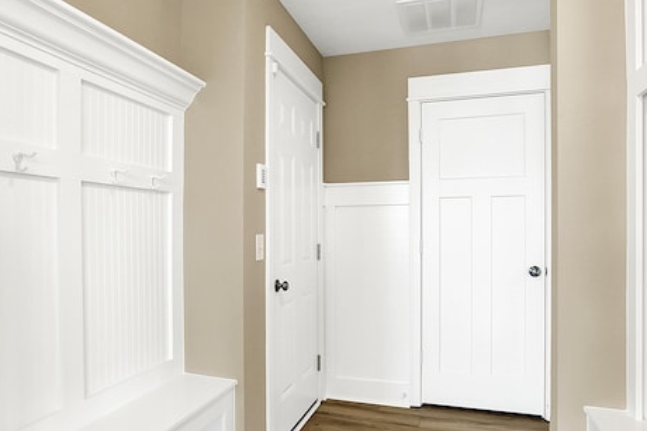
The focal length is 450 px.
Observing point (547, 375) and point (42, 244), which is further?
point (547, 375)

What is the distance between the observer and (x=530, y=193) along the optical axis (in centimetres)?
301

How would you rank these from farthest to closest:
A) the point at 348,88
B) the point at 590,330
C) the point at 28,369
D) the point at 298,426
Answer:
the point at 348,88, the point at 298,426, the point at 590,330, the point at 28,369

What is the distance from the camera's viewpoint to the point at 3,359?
1260 mm

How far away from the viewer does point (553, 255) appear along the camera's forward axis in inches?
75.0

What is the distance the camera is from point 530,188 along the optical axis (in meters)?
3.01

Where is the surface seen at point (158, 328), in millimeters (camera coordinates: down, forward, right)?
(513, 1975, -751)

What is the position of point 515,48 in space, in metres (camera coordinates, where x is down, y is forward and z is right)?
(-1.11, 3.10, 1.28)

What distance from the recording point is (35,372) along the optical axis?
136 centimetres

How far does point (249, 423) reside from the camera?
211 cm

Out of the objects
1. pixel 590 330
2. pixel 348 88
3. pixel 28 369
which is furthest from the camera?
pixel 348 88

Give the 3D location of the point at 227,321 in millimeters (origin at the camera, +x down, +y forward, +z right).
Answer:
(501, 2076, -457)

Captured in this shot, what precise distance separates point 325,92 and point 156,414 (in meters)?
2.52

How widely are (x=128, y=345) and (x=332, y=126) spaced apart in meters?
2.19

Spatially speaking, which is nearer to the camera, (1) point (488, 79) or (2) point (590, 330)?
(2) point (590, 330)

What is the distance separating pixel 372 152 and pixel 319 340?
1.41m

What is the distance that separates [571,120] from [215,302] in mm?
1703

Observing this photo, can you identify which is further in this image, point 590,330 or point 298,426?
point 298,426

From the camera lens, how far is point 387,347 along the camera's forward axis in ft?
10.5

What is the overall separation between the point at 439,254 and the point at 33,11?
2652 mm

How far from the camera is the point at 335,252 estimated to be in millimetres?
3309

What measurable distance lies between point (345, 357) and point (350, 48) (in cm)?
224

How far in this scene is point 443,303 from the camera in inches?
124
